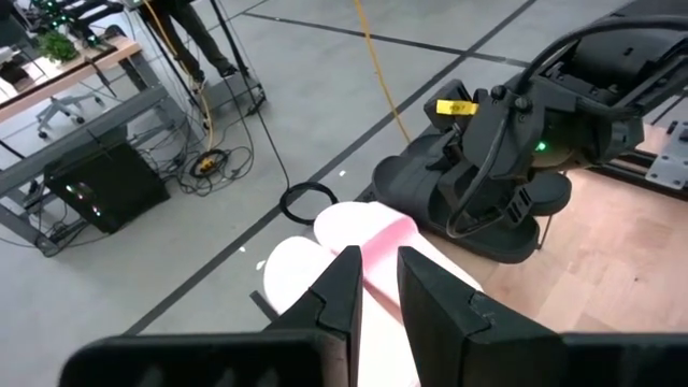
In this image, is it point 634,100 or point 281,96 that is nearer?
point 634,100

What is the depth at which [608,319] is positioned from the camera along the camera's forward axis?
49.1 cm

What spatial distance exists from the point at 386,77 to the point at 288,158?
107.2cm

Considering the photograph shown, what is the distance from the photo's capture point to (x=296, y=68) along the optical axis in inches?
127.97

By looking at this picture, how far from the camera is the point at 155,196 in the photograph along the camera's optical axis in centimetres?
225.8

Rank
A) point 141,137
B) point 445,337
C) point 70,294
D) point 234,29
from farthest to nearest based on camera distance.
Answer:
point 234,29 → point 141,137 → point 70,294 → point 445,337

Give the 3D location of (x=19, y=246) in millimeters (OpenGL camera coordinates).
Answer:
(-2212, -334, -2331)

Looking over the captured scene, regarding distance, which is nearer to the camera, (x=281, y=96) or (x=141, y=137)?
(x=141, y=137)

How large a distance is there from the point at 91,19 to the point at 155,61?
20.09 inches

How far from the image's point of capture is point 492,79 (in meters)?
2.416

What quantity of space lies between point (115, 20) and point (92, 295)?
5.838 ft

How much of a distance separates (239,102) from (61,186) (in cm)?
145.6

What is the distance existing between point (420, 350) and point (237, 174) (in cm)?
238.3

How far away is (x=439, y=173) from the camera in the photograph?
0.456 m

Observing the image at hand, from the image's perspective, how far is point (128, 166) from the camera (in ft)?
6.772

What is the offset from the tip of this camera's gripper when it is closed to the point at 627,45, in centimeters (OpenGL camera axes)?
(19.9, 13.2, -14.7)

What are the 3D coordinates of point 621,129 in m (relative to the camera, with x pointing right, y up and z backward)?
(0.213, 0.053, -0.266)

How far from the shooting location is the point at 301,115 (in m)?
2.658

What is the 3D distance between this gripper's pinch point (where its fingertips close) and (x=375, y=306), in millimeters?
305

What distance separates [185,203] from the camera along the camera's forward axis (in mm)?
2244

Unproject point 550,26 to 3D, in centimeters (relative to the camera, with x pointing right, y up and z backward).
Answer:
(160.8, 134.8, -271.3)

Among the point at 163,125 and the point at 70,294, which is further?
the point at 163,125

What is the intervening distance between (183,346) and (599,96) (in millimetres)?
321

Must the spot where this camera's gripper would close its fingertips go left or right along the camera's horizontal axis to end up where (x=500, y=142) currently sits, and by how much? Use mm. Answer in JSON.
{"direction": "right", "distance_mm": 108}

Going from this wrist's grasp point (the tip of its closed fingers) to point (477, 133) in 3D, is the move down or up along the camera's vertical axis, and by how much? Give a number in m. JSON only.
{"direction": "up", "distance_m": 0.072}

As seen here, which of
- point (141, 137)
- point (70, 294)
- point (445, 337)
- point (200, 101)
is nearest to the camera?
point (445, 337)

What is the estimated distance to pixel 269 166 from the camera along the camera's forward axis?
230.9 cm
